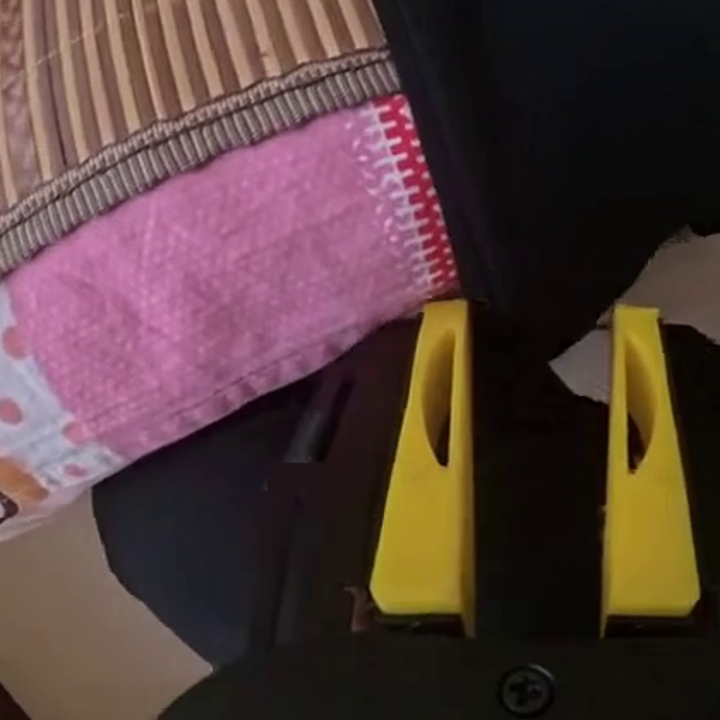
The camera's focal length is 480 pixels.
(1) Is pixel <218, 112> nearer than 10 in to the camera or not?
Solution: Yes
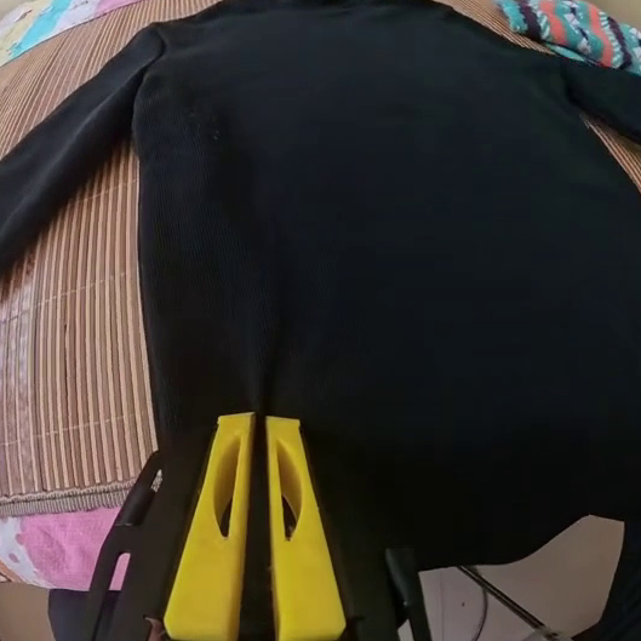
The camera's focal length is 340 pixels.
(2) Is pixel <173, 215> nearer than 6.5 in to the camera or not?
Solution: No
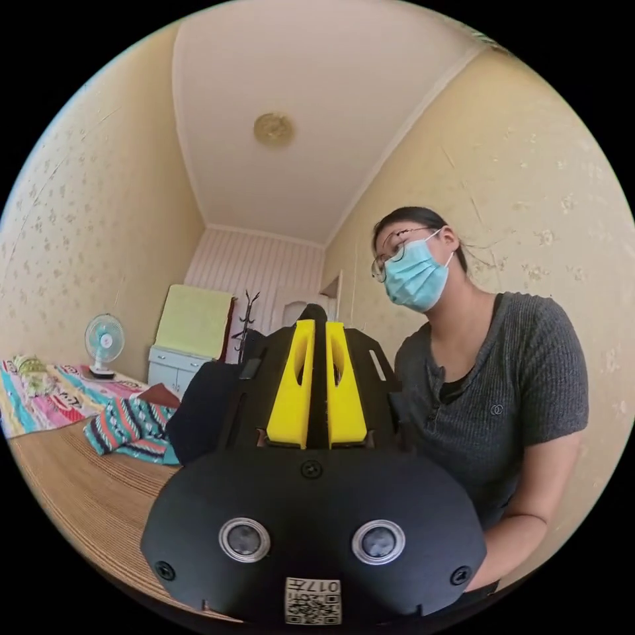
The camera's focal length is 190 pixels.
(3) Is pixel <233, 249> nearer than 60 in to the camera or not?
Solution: No
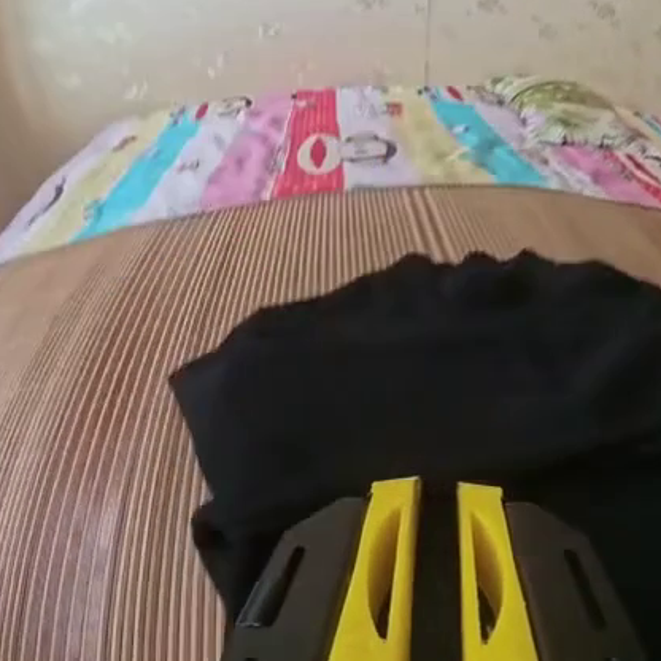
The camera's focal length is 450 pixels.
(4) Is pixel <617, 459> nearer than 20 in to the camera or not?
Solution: Yes
